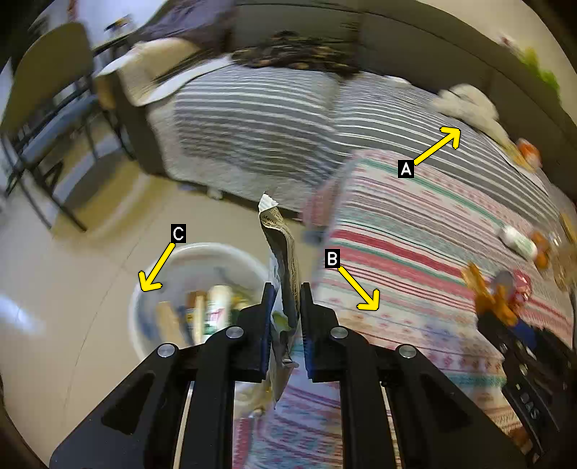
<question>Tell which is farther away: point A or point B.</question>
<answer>point A</answer>
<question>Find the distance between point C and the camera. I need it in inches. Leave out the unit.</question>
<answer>9.0</answer>
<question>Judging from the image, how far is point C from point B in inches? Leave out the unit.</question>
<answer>10.9</answer>
